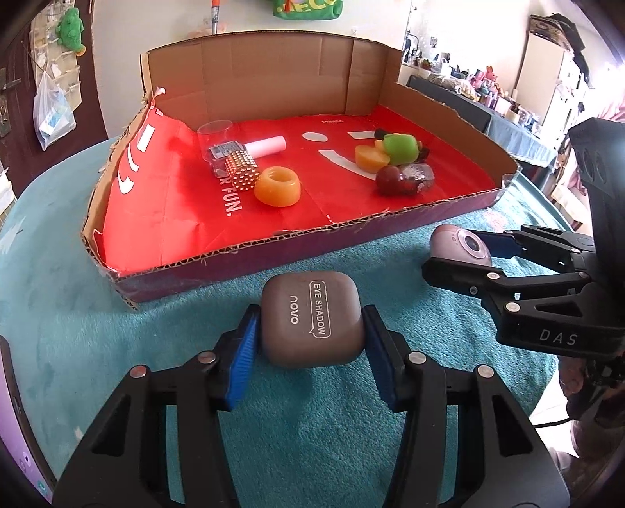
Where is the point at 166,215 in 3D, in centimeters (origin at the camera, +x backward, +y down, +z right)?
(-15.1, -2.5, -10.3)

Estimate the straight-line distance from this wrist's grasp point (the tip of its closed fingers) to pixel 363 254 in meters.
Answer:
0.06

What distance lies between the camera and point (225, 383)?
67 millimetres

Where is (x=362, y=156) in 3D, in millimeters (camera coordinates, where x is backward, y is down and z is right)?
(-223, -93, 52)

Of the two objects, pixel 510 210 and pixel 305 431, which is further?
pixel 510 210

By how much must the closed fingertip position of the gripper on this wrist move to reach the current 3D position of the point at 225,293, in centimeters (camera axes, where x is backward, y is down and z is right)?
(-0.4, -0.9, -5.0)

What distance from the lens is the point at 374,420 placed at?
0.10m

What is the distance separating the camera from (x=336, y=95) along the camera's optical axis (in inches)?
12.53

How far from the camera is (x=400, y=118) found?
317 mm

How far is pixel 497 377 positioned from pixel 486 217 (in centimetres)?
22.3

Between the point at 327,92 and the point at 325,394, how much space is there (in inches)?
14.68

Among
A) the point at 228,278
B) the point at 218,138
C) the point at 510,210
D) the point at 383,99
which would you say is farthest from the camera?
the point at 383,99

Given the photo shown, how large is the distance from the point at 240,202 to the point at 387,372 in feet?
0.53

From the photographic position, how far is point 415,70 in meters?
1.10

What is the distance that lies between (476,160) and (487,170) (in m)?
0.02

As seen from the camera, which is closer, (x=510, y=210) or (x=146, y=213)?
(x=146, y=213)

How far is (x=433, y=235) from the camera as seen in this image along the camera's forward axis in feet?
0.49

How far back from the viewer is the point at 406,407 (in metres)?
0.06

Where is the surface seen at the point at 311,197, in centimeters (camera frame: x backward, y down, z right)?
(-19.3, -4.2, 0.1)

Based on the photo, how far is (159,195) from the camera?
15.8 cm

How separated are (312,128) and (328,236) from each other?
235 millimetres

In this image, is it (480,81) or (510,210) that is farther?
(480,81)

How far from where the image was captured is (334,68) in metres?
0.28

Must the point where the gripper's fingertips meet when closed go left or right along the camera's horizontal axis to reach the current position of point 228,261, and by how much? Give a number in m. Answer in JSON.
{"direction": "left", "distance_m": 0.040}

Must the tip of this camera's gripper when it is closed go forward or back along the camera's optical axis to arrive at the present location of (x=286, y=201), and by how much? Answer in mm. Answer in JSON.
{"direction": "forward", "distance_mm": 47}

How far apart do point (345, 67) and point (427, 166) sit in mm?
219

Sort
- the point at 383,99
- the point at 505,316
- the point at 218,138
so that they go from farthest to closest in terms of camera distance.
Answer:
the point at 383,99 > the point at 218,138 > the point at 505,316
